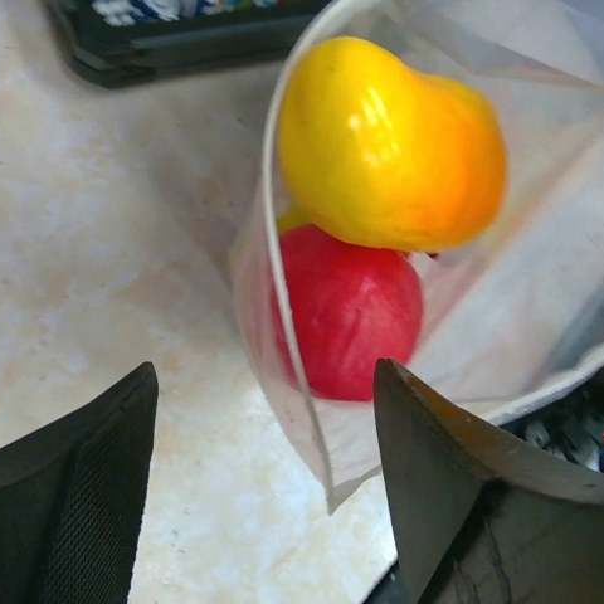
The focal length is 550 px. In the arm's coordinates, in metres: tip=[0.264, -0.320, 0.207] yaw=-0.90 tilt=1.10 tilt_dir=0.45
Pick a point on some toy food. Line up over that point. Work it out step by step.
Toy food: pixel (391, 145)
Where the gripper would land: (141, 389)
Error right in the image ≈ 0.024 m
Error up in the image ≈ 0.059 m
Image right, in the arm's axes = (cos(yaw), sin(yaw)) = (cos(-0.90), sin(-0.90)) = (0.622, -0.783)
Image up, in the arm's axes = (-sin(yaw), cos(yaw)) = (0.783, 0.622)
Move = error right · image right + error up · image up = 0.024 · (0.622, -0.783) + 0.059 · (0.783, 0.622) = (0.061, 0.018) m
Target = tip + move = (0.264, -0.320) + (0.061, 0.018) = (0.325, -0.302) m
Length of the move = √(0.061² + 0.018²) = 0.064 m
Lined up before the move (within 0.02 m)? 0.064 ≥ 0.02, so no
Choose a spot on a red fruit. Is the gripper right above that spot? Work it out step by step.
Red fruit: pixel (351, 282)
Where the gripper would land: (141, 389)
Error right in the image ≈ 0.047 m
Error up in the image ≈ 0.035 m
Image right, in the arm's axes = (cos(yaw), sin(yaw)) = (cos(-0.90), sin(-0.90)) = (0.622, -0.783)
Image up, in the arm's axes = (-sin(yaw), cos(yaw)) = (0.783, 0.622)
Move = error right · image right + error up · image up = 0.047 · (0.622, -0.783) + 0.035 · (0.783, 0.622) = (0.057, -0.015) m
Target = tip + move = (0.264, -0.320) + (0.057, -0.015) = (0.321, -0.335) m
Length of the move = √(0.057² + (-0.015)²) = 0.059 m
Lined up (within 0.02 m)? 0.059 ≥ 0.02, so no
